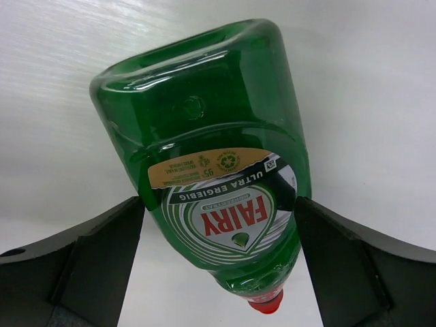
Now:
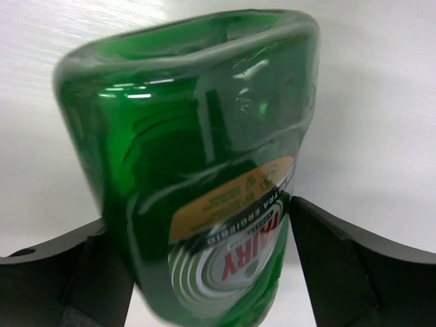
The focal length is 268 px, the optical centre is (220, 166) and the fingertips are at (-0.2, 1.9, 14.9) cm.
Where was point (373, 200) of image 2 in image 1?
[390, 195]
